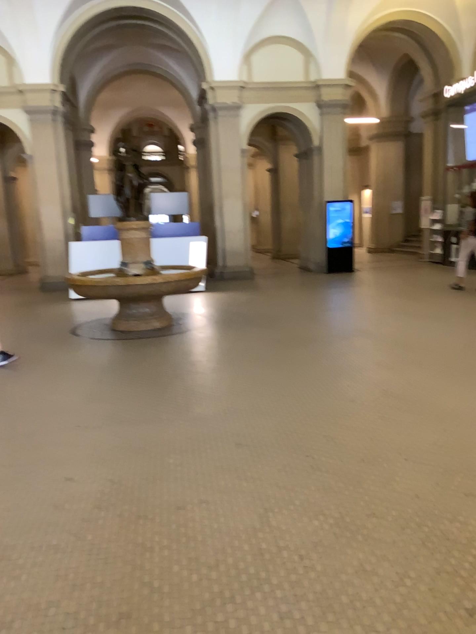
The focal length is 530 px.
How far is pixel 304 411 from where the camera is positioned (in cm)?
393

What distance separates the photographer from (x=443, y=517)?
2.48 metres

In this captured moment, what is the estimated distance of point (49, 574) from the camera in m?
2.22

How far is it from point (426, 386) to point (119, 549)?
2863 millimetres

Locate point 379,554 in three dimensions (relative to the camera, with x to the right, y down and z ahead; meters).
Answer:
(0.60, 1.02, 2.24)

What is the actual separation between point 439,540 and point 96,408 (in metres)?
2.75

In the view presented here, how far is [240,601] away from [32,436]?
7.35ft

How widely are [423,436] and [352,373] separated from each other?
137cm

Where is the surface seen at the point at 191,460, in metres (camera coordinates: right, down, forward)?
(-0.29, 0.89, 3.21)

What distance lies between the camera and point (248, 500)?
2727 millimetres

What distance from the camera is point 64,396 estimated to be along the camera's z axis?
4508mm

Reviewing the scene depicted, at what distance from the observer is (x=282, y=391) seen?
439cm

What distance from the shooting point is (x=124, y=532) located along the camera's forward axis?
2492 mm

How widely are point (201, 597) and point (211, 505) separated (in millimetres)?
656

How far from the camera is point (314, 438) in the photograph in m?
3.45

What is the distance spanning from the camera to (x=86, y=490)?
2896 millimetres

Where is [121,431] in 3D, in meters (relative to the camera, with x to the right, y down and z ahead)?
(-0.83, 0.82, 3.71)
